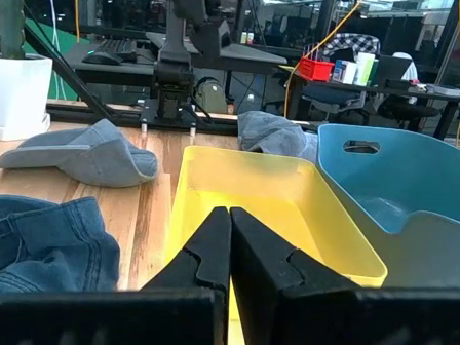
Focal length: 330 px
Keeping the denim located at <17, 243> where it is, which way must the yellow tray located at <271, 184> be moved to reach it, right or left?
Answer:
left
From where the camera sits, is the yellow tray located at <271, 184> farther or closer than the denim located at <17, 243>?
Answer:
farther
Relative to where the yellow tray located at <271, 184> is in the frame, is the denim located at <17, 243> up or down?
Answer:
down
